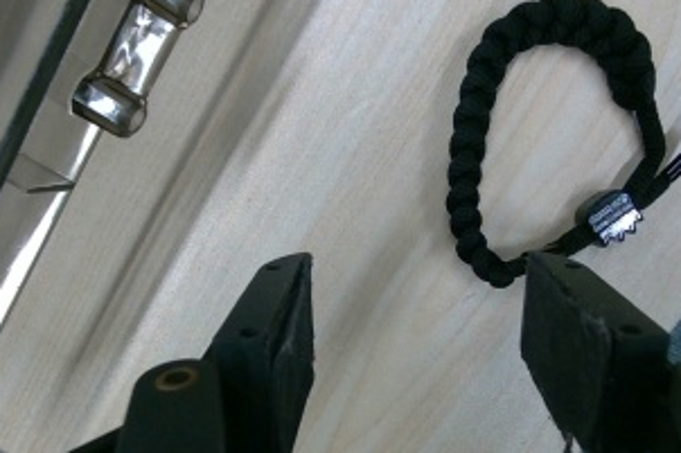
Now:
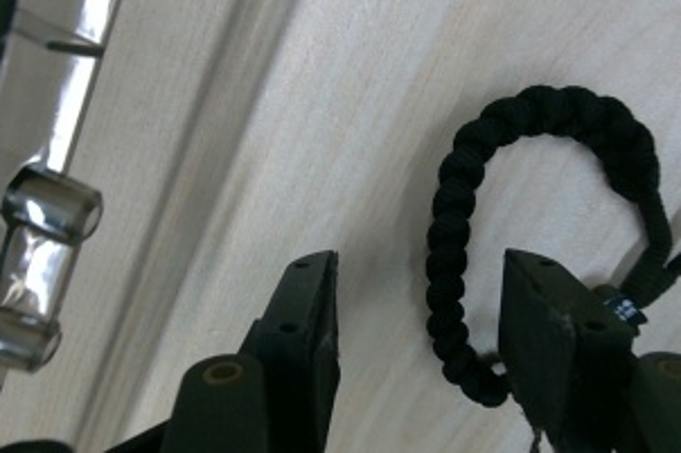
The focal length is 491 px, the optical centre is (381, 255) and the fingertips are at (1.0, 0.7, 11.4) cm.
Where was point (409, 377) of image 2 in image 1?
[423, 266]
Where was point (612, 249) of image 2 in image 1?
[612, 157]
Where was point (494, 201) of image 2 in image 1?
[512, 102]
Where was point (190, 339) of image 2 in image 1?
[230, 208]
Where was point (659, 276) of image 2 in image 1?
[654, 183]
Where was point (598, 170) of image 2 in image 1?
[603, 82]
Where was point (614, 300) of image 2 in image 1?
[615, 207]
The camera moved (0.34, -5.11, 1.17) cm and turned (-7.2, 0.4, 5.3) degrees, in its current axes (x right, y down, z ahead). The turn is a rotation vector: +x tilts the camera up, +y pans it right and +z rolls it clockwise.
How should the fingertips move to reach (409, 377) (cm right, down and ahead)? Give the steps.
Same point in image 1: (423, 266)
Lens distortion: small
With the camera's turn undone = (423, 266) rotated by (7.2, -0.4, -5.3) degrees = (418, 200)
Parallax in y = 200 - 377 = -177 px
Pixels from centre = 200 - 255 = -55 px
Depth = (focal length * move down - pixels from centre * move ahead) / parallax = (491 * (-5.11) - (-55) * 1.17) / (-177) = (-2509.01 - (-64.35)) / (-177) = -2444.66 / (-177) = 13.8 cm
Right of the camera = (x - centre x) * depth / focal length = (409 - 381) * 13.8 / 491 = 0.8 cm
Down from the camera = (y - centre y) * depth / focal length = (377 - 255) * 13.8 / 491 = 3.4 cm
Offset = (right, down, depth) - fingertips = (0.8, 3.4, 13.8) - (1.0, 0.7, 11.4) = (-0.2, 2.7, 2.4) cm
Would closing now pinch that exact spot? no
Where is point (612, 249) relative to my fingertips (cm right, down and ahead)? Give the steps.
Same point in image 1: (612, 157)
Lens distortion: small
With the camera's turn undone = (612, 157) rotated by (7.2, -0.4, -5.3) degrees = (603, 70)
Parallax in y = 70 - 249 = -179 px
Pixels from centre = 70 - 255 = -185 px
Depth = (focal length * move down - pixels from centre * move ahead) / parallax = (491 * (-5.11) - (-185) * 1.17) / (-179) = (-2509.01 - (-216.45)) / (-179) = -2292.56 / (-179) = 12.8 cm
Right of the camera = (x - centre x) * depth / focal length = (612 - 381) * 12.8 / 491 = 6.0 cm
Down from the camera = (y - centre y) * depth / focal length = (249 - 255) * 12.8 / 491 = -0.2 cm
Offset = (right, down, depth) - fingertips = (6.0, -0.2, 12.8) - (1.0, 0.7, 11.4) = (5.0, -0.9, 1.4) cm
Would closing now pinch that exact spot? no
